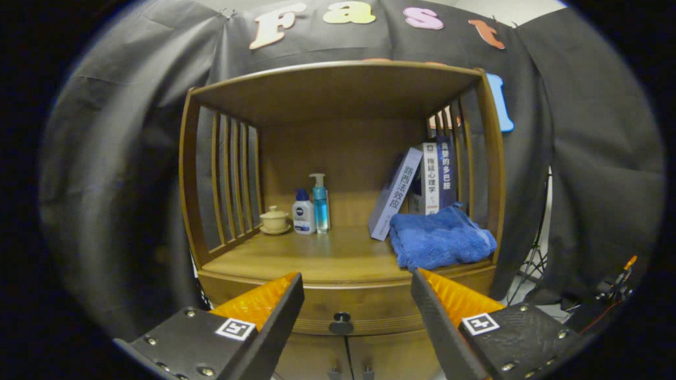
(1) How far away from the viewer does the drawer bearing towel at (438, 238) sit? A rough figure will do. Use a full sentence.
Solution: The drawer bearing towel at (438, 238) is at a depth of 12 inches.
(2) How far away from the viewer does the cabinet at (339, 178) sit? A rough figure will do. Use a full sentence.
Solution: The cabinet at (339, 178) is at a depth of 25 inches.
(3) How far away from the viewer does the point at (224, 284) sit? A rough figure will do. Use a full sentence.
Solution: The point at (224, 284) is at a depth of 12 inches.
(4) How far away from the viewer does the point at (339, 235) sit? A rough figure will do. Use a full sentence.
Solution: The point at (339, 235) is at a depth of 21 inches.
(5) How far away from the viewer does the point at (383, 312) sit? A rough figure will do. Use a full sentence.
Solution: The point at (383, 312) is at a depth of 11 inches.
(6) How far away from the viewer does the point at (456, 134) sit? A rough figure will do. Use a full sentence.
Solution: The point at (456, 134) is at a depth of 16 inches.
